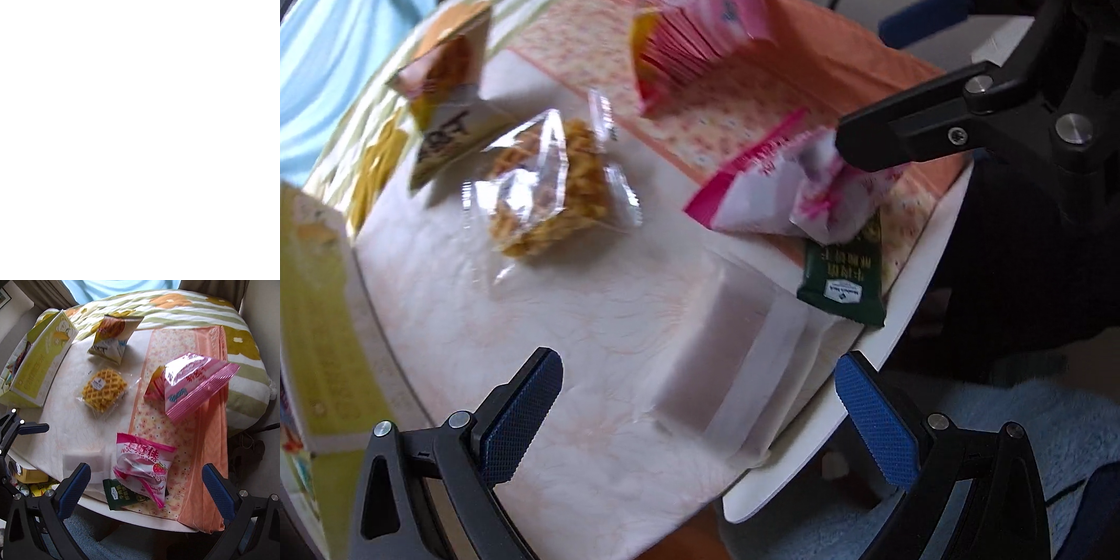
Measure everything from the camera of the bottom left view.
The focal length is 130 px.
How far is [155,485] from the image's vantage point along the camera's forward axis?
0.134m

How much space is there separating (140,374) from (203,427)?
0.490 feet

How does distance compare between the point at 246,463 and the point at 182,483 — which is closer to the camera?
the point at 182,483

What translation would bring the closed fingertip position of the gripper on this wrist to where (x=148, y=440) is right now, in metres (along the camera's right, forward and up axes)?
(0.007, 0.073, 0.012)

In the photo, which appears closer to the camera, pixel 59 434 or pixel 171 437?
pixel 171 437

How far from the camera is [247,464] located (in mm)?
515

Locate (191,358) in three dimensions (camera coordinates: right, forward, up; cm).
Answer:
(6.8, 15.6, 8.4)

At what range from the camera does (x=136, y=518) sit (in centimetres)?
15.8

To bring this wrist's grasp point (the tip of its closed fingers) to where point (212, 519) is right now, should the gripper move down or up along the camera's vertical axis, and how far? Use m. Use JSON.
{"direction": "down", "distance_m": 0.068}

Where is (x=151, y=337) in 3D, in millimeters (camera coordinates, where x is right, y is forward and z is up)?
(25, 276, 201)

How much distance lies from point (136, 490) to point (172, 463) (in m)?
0.067

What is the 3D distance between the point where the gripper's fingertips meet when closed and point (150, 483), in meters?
0.034

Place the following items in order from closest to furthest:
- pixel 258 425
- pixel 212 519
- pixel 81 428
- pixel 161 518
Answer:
pixel 212 519 → pixel 161 518 → pixel 81 428 → pixel 258 425

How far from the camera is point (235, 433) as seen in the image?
0.445 metres

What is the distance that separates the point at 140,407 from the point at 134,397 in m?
0.023

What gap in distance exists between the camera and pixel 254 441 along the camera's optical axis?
475mm

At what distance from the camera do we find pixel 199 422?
0.640 feet

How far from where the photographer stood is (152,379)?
0.199 meters

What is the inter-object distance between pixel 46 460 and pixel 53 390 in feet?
0.593

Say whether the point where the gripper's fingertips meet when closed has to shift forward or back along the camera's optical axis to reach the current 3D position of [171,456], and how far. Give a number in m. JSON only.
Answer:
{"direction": "forward", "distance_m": 0.057}

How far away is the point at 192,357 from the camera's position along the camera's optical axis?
0.155 meters

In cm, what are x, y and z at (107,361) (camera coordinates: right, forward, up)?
(-7.5, 27.7, 13.5)

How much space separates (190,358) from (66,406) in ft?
0.863

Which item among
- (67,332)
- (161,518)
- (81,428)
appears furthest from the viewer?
(67,332)

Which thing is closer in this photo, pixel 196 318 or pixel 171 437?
pixel 171 437

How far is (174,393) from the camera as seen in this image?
147 mm

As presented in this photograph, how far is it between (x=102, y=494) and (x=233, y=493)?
188mm
